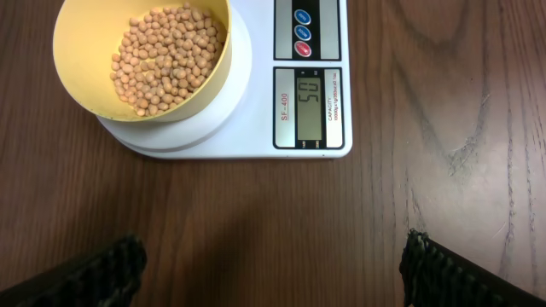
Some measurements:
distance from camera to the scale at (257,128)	8.4 inches
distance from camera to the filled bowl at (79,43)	7.5 inches
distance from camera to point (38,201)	9.9 inches
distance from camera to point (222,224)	8.7 inches
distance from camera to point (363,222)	8.3 inches
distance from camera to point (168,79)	7.7 inches
